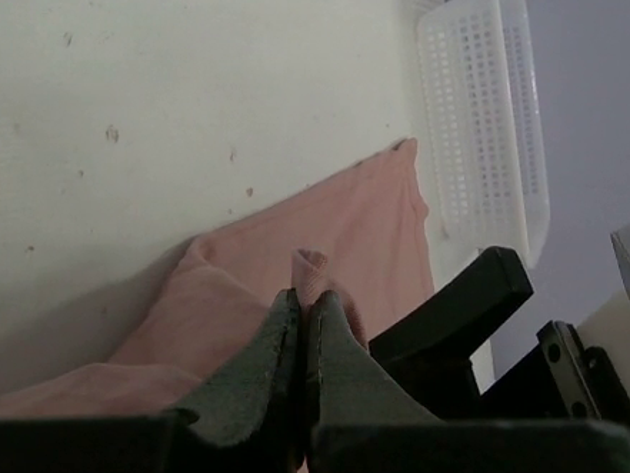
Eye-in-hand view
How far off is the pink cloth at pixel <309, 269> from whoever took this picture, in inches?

5.6

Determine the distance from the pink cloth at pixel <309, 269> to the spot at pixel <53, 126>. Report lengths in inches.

6.2

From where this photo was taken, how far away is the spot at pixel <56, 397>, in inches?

8.7

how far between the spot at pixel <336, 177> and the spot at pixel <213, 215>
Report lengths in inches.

6.0

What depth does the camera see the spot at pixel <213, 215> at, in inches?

12.9

